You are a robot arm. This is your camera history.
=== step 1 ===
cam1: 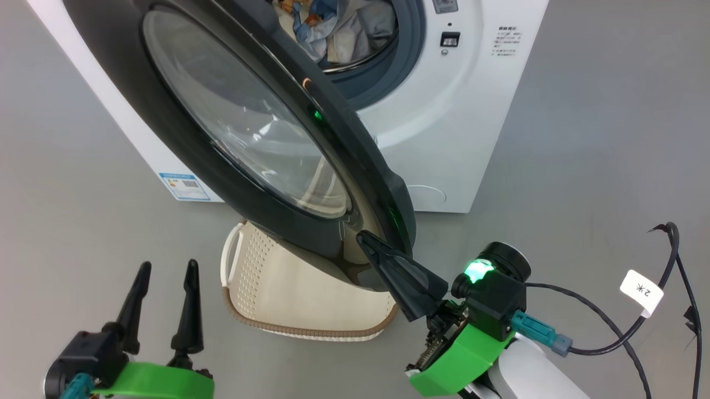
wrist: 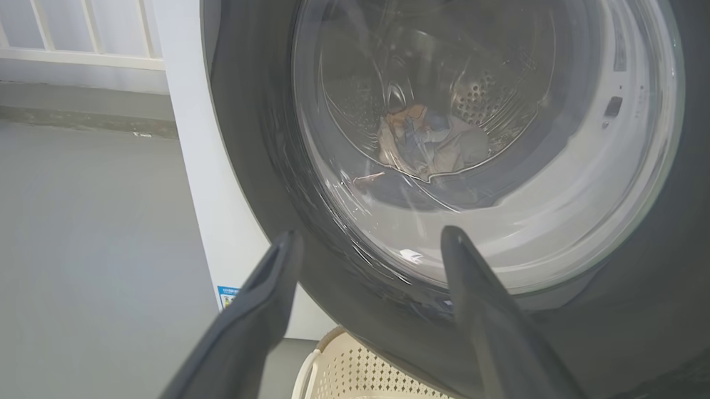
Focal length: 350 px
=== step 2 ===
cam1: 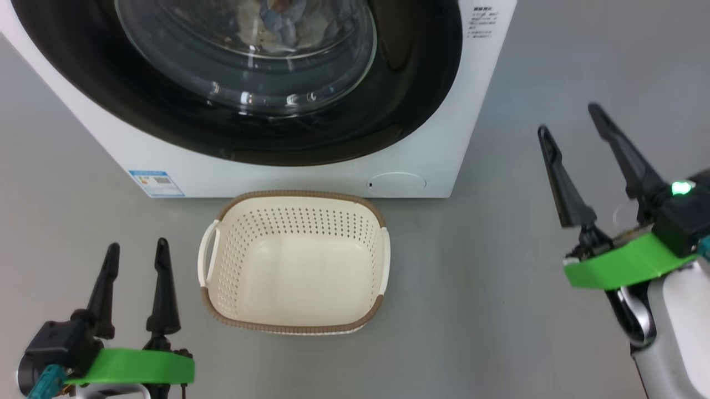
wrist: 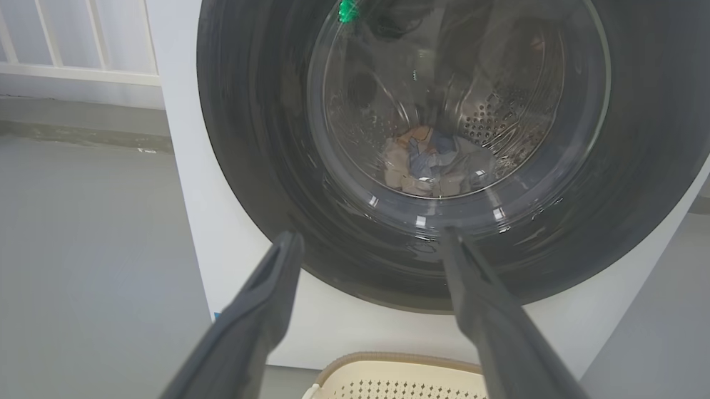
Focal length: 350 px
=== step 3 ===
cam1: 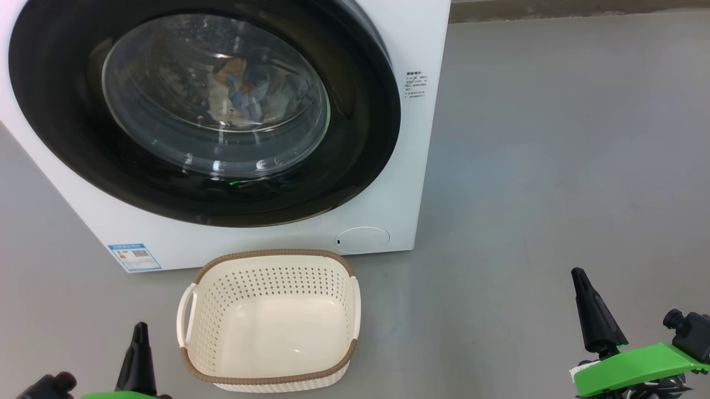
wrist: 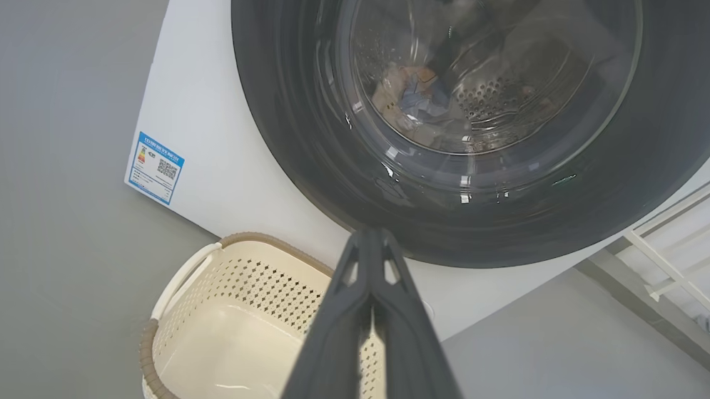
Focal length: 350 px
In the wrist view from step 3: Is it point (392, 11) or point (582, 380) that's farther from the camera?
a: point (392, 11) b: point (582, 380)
b: point (582, 380)
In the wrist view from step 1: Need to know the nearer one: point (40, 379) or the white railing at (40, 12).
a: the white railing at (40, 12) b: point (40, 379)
b: point (40, 379)
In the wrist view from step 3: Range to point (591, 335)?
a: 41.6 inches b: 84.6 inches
a: 41.6 inches
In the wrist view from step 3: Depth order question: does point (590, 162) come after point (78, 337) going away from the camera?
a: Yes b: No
b: No
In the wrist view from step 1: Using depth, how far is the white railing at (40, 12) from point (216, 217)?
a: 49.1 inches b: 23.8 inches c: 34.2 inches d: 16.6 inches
c: 34.2 inches
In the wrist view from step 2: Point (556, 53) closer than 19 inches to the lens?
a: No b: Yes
b: Yes
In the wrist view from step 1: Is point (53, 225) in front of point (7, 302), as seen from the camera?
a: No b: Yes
a: No
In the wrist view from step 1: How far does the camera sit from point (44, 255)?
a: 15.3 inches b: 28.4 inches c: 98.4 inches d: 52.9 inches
b: 28.4 inches
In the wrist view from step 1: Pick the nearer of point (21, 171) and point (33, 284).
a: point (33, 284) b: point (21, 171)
a: point (33, 284)
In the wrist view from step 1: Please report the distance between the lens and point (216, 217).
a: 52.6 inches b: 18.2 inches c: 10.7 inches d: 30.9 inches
b: 18.2 inches
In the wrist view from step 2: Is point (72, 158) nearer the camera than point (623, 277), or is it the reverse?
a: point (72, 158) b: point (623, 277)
b: point (623, 277)
